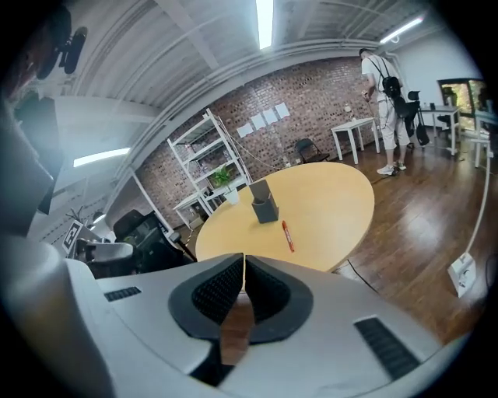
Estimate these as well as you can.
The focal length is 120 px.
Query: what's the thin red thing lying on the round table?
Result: It looks like a red marker or pen.
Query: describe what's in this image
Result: A fisheye view over a gripper shows a round yellow table with a dark grey object and a red pen on it, in a room with a brick wall, white shelves, a wooden floor and a person standing near some white tables.
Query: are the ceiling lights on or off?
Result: switched on
Query: How much jaw opening does the item at (264, 204) require? In inches, please. Digits only.
Result: 3.6
